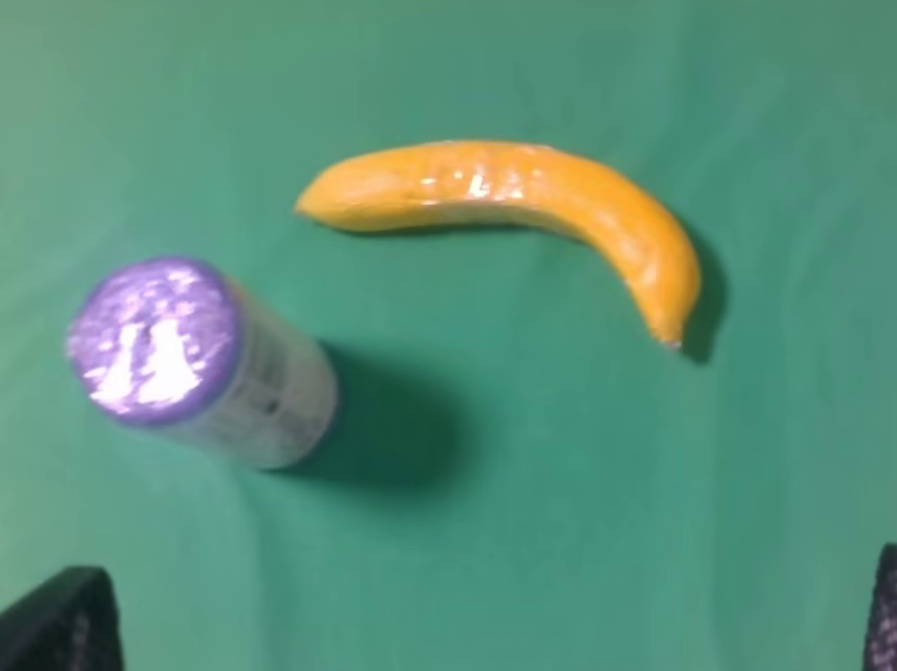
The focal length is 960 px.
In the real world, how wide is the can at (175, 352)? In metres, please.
0.056
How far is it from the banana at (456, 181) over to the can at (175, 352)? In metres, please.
0.147
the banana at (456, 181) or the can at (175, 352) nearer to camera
can
